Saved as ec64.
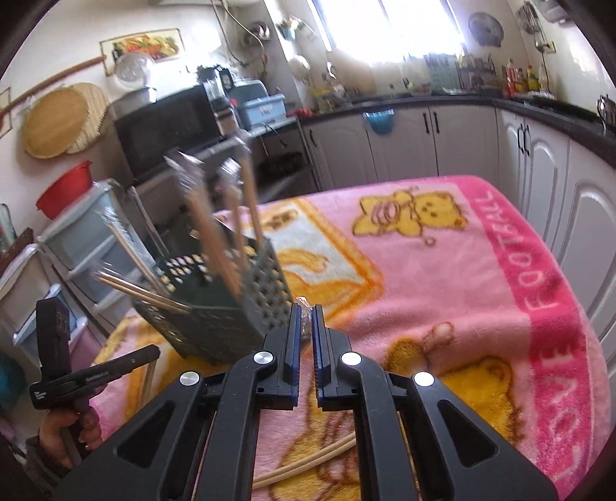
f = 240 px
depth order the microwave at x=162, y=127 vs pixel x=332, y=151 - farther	Pixel x=332, y=151.
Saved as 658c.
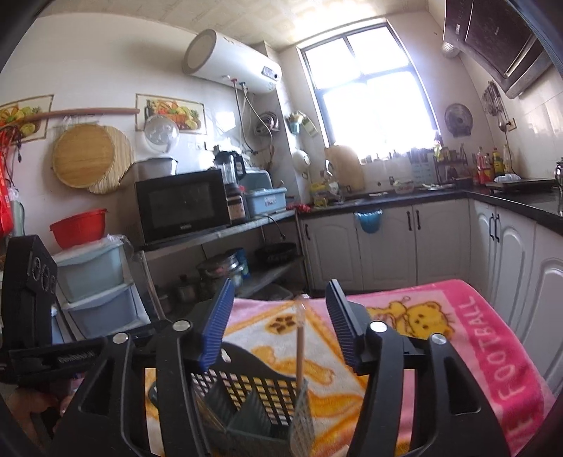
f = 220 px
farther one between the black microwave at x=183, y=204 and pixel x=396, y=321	The black microwave at x=183, y=204.
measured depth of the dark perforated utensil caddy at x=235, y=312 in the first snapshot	17 centimetres.
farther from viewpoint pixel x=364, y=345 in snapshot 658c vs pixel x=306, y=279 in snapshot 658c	Pixel x=306, y=279 in snapshot 658c.
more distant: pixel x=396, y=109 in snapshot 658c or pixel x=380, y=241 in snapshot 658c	Pixel x=396, y=109 in snapshot 658c.
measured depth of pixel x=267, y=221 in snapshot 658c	130 centimetres.
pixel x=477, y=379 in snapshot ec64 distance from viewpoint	15 centimetres.
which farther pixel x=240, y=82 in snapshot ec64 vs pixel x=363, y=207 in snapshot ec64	Pixel x=240, y=82 in snapshot ec64.
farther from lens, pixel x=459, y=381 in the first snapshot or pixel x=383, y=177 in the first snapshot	Pixel x=383, y=177 in the first snapshot.
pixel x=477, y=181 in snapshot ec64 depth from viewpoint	42 centimetres.
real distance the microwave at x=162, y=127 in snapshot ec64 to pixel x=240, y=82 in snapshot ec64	82 centimetres.
